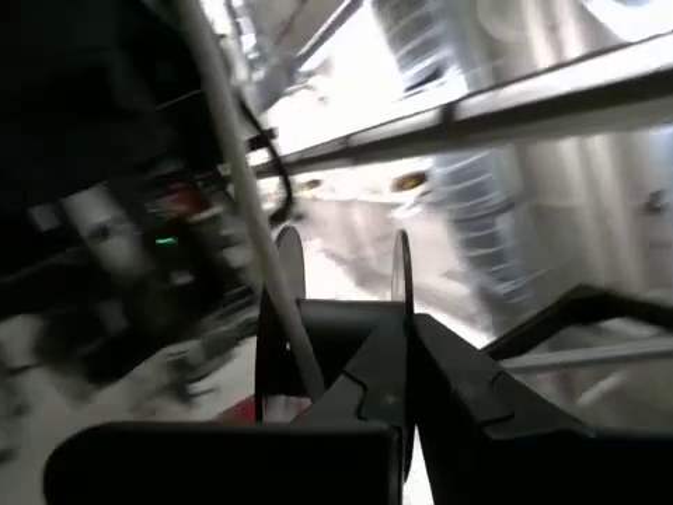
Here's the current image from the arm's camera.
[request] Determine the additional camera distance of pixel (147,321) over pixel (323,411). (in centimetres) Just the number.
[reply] 10.1
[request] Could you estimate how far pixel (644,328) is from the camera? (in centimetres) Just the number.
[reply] 61.9
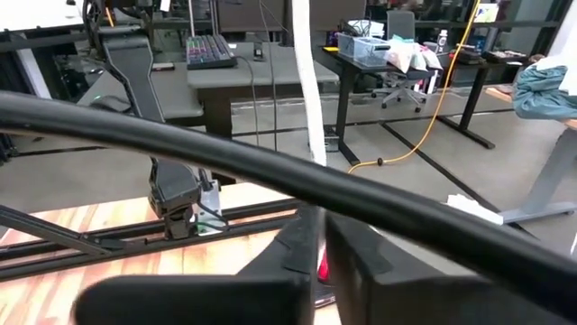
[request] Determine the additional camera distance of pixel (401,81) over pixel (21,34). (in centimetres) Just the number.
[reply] 144.9
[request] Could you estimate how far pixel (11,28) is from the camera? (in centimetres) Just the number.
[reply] 206.2
